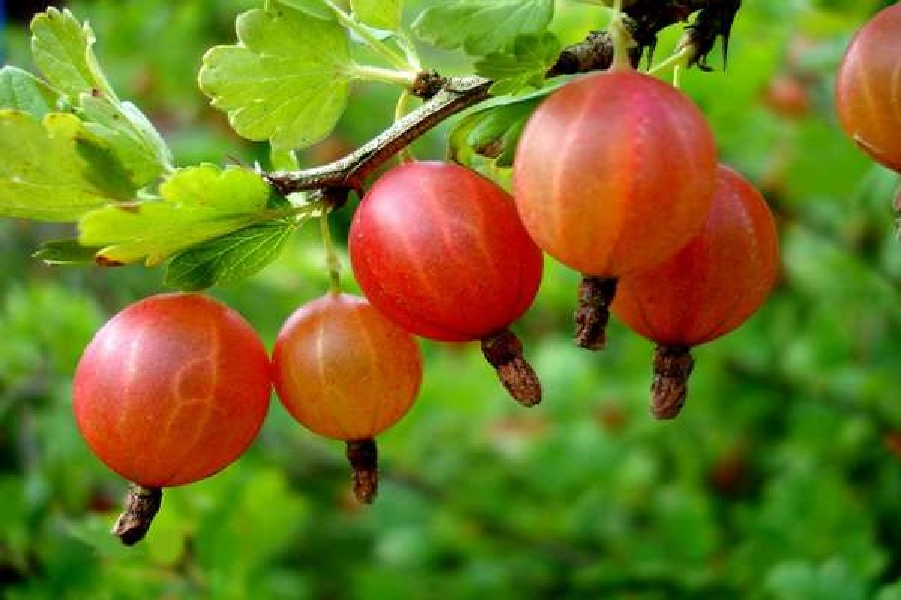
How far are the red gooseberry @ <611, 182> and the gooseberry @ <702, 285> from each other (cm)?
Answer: That's roughly 1.9 cm.
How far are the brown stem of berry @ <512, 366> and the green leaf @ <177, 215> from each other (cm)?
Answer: That's roughly 3.2 cm.
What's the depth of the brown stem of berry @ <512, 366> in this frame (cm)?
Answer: The brown stem of berry @ <512, 366> sits about 16.9 cm away.
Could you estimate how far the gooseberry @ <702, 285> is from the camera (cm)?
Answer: Depth: 16.5 cm.
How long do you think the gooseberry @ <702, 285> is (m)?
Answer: Maybe 0.021 m.
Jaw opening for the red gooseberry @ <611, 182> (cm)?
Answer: Close to 1.6 cm.
